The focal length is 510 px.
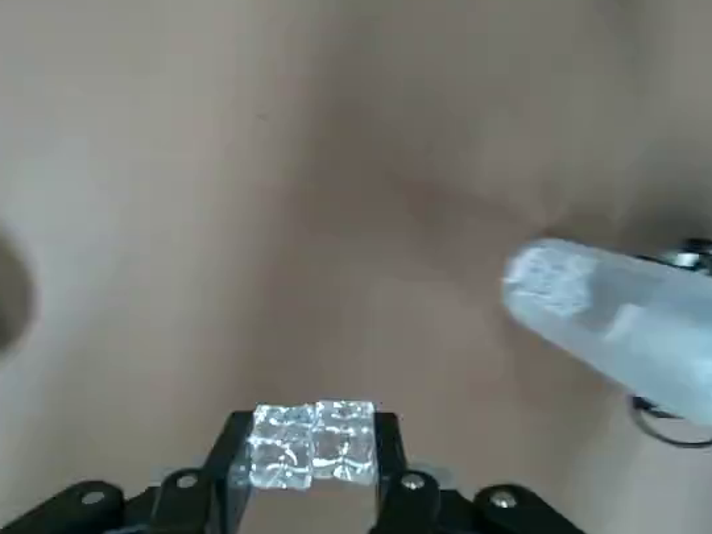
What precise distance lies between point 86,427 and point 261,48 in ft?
1.18

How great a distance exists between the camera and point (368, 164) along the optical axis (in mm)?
453

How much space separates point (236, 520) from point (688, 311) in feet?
0.94

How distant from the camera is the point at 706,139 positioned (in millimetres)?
521

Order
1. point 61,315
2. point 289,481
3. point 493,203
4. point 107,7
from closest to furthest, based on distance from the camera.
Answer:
point 289,481, point 107,7, point 61,315, point 493,203

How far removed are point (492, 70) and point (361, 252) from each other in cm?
20.1

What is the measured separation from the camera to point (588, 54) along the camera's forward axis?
0.48 meters

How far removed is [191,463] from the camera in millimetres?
462

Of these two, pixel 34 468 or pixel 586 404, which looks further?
pixel 586 404

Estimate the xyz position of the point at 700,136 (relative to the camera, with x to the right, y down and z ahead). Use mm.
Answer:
(346, -131, 520)

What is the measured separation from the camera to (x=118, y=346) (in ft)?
1.42

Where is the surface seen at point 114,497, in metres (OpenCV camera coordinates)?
(-0.049, 0.047, 0.101)

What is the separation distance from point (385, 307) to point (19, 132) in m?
0.34

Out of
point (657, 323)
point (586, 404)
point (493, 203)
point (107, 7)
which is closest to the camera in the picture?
point (657, 323)

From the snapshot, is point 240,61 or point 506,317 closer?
point 240,61

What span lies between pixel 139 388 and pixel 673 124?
566 millimetres

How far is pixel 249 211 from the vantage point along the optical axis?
438 mm

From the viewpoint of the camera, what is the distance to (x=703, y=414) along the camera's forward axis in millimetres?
292

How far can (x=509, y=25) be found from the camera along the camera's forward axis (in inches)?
18.07

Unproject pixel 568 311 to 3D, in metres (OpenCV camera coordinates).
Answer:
(0.165, 0.035, 0.401)

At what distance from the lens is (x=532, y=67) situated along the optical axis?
0.47 m

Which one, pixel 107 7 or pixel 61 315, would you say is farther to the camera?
pixel 61 315

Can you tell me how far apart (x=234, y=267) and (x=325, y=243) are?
8.2 cm
